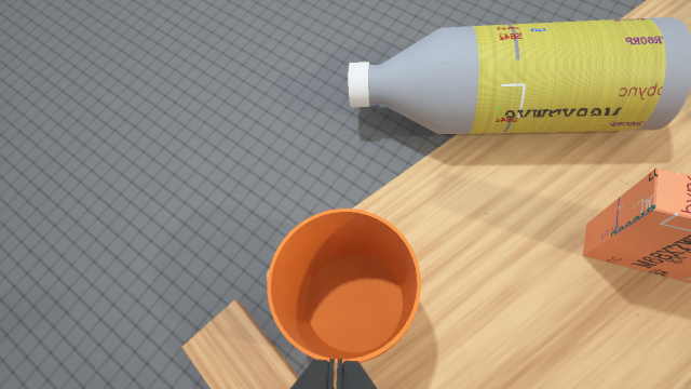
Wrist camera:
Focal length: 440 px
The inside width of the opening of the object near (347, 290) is 72 millimetres.
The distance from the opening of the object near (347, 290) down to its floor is 64 millimetres.
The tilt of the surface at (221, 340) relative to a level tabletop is 0 deg.
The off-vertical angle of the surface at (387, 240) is 3 deg.
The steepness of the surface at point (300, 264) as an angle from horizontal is 84 deg.
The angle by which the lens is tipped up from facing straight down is 23 deg.
